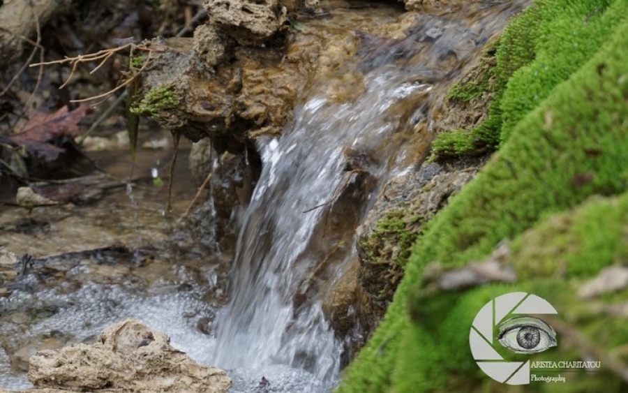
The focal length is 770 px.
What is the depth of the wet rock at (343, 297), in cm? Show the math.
Edge pixels: (353, 258), (343, 335)
Physical size ≈ 34.8 cm
Apparent size = √((353 − 343)² + (335 − 258)²) = 78 px
Distance = focal length × physical size ÷ apparent size = 770 × 34.8 ÷ 78 = 343.5 cm
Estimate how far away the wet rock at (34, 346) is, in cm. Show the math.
Edge pixels: (7, 353), (74, 337)
Physical size ≈ 39.6 cm
Apparent size = √((74 − 7)² + (353 − 337)²) = 69 px
Distance = focal length × physical size ÷ apparent size = 770 × 39.6 ÷ 69 = 441.9 cm
